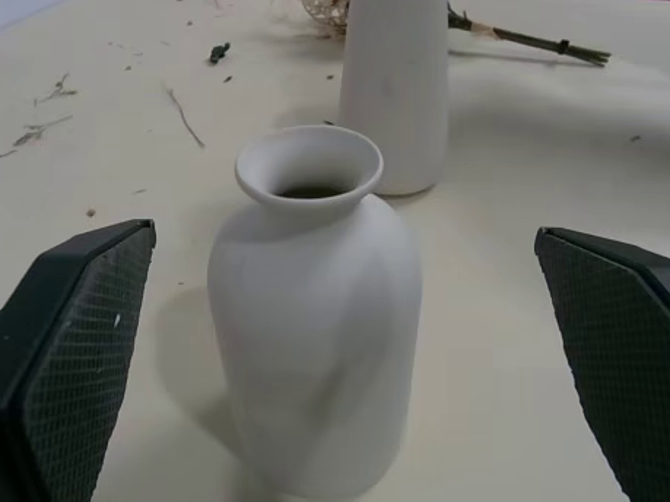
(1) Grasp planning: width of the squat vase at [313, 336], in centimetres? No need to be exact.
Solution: 7 cm
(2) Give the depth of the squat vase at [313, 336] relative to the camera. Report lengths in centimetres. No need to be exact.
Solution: 17 cm
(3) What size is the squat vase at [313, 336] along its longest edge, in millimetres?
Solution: 138 mm
